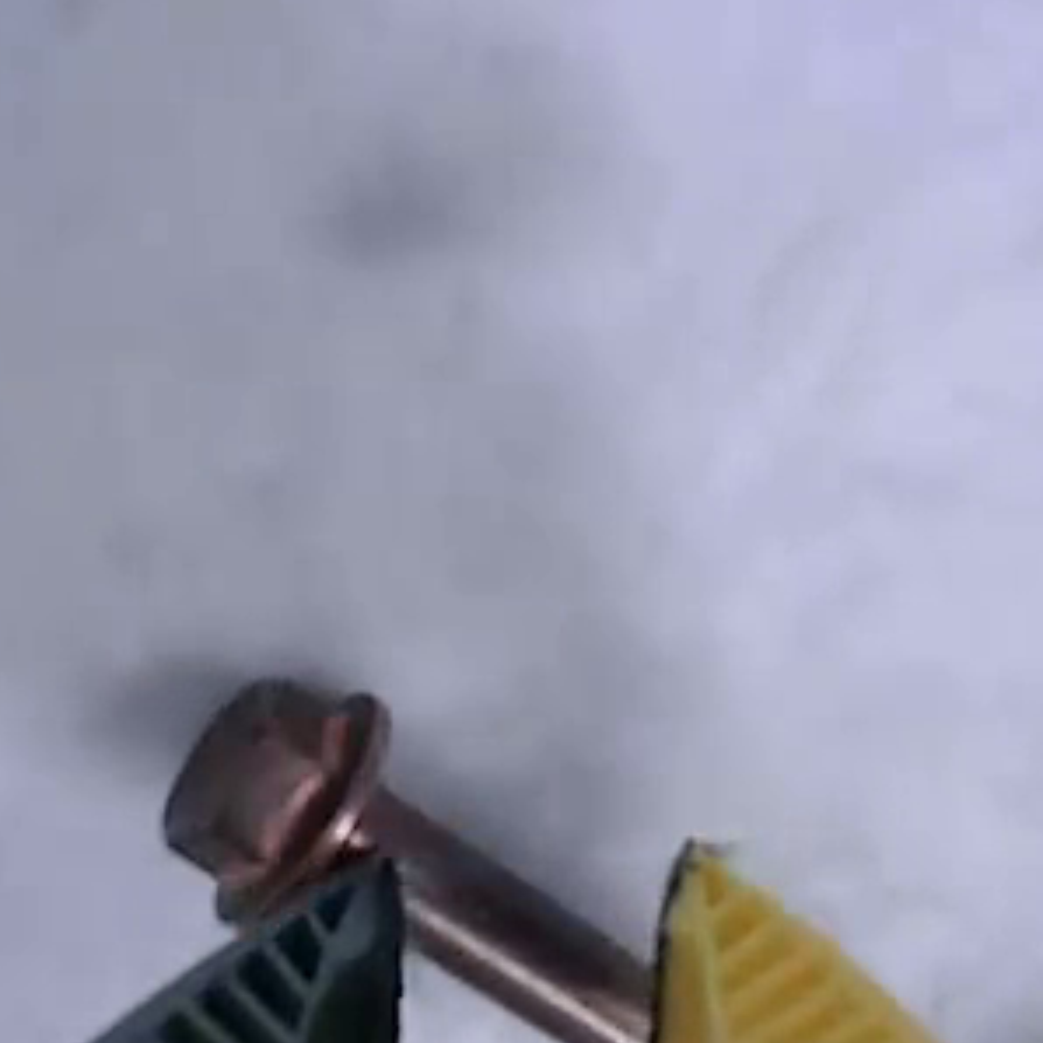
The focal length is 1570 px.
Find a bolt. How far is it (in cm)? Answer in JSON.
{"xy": [281, 799], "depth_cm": 11.8}
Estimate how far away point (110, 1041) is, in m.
0.102
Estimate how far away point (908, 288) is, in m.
0.119
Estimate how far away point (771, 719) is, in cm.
13.0
